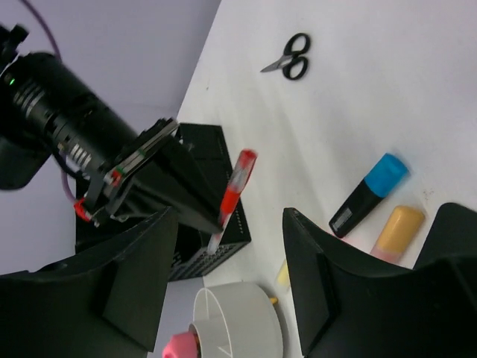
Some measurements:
Is the gripper's aim off the pen at column 246, row 162 by no more than 0.02 meters?
[A] No
[B] Yes
[B] Yes
Which direction and how far sideways to align the fingertips with the pink cap at column 181, row 346?
[A] right: 0.072 meters
[B] left: 0.072 meters
[B] left: 0.072 meters
What lateral offset separates the blue cap at column 388, row 171 from the gripper's fingertips?
[A] left: 0.136 meters
[B] right: 0.136 meters
[B] right: 0.136 meters
